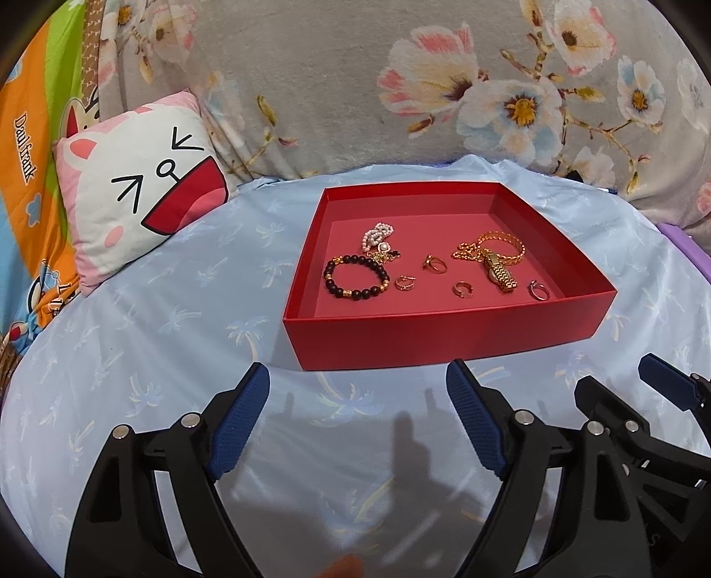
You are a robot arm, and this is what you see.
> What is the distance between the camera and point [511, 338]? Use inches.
6.2
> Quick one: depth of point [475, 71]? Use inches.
12.6
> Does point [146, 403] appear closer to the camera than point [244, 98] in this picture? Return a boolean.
True
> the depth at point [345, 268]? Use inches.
10.6
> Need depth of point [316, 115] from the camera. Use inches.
17.0
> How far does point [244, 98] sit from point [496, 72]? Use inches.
18.4
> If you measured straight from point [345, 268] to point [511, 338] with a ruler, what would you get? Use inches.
6.6
